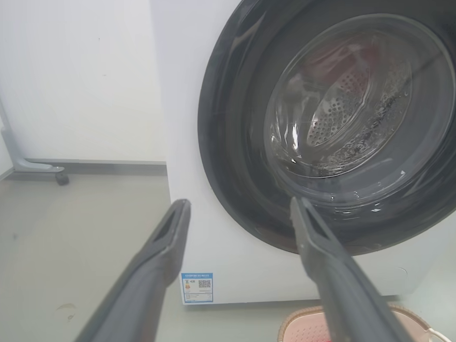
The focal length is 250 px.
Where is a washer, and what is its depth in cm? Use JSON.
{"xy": [346, 94], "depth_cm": 37.7}
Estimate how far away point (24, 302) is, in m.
0.607
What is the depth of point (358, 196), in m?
0.450
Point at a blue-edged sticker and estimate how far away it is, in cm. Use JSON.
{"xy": [197, 281], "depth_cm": 55.9}
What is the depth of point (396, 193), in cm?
43.8
